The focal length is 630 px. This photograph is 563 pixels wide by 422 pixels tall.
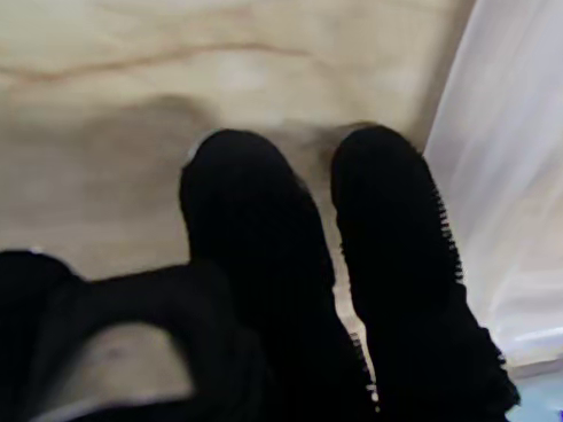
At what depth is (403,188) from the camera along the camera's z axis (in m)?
0.105

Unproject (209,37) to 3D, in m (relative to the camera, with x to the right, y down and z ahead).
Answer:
(-0.010, -0.025, 0.092)

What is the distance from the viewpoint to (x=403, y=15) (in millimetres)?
94

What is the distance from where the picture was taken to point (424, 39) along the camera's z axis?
0.098 m

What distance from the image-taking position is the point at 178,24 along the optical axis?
0.294 ft

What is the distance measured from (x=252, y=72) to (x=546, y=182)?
0.075m

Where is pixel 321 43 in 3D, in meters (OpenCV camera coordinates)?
(0.006, -0.025, 0.096)

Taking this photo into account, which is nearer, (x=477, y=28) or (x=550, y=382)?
(x=477, y=28)

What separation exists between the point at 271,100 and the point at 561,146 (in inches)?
2.50

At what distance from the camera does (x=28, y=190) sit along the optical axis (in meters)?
0.111

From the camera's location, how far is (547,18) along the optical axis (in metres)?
0.098

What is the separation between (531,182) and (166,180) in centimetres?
7.8

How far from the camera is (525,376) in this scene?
0.237 metres

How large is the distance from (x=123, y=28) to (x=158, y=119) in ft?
0.057

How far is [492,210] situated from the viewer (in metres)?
0.140

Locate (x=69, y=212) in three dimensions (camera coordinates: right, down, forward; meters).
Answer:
(-0.038, 0.001, 0.117)

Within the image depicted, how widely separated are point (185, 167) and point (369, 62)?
0.117 feet

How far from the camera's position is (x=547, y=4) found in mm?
96

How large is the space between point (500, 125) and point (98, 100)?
0.235 ft
